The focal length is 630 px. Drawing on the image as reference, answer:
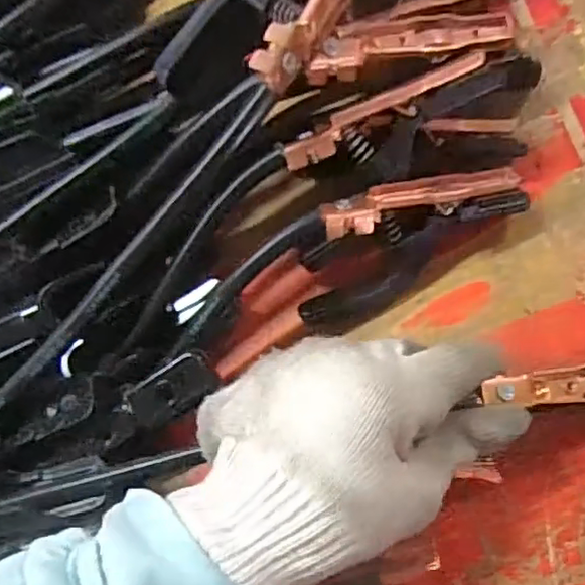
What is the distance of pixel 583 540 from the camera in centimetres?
26.6

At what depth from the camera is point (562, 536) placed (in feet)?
0.880

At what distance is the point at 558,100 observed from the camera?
327 millimetres

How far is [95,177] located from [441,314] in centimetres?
16.9

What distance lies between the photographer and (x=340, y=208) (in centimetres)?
28.8

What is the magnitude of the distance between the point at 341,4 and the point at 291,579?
0.233m

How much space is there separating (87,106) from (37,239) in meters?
0.075

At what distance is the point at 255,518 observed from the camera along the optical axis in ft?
0.687

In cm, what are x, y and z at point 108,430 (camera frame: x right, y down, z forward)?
(-8.3, 6.6, 29.6)

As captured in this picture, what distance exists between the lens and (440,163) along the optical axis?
1.010 ft

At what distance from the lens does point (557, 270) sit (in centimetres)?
30.3

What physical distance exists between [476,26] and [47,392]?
0.827 ft

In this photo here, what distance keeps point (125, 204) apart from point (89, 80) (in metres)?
0.070

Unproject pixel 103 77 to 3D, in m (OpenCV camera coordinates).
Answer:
(-0.086, -0.097, 0.341)

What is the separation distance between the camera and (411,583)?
0.277m

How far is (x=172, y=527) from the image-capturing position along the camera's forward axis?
21.3cm

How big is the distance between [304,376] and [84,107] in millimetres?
188

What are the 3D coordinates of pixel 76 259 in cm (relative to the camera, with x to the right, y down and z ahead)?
(-9.4, -1.0, 30.6)
